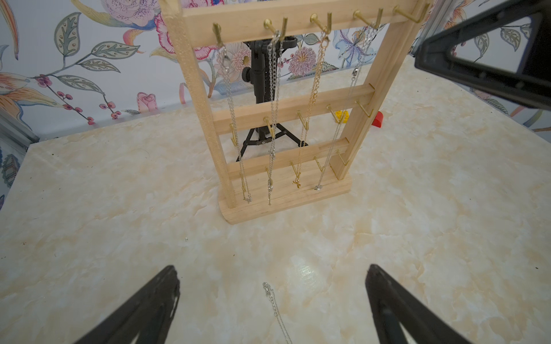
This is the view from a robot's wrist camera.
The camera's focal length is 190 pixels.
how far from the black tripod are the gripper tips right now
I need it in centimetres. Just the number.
27.2
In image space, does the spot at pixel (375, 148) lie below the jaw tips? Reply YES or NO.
NO
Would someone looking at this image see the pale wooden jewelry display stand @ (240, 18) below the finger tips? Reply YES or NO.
NO
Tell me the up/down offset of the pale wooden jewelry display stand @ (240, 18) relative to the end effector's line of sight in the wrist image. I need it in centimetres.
11.6 up
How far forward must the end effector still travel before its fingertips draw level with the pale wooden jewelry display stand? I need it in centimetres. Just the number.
11.5
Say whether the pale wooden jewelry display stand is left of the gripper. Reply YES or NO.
YES
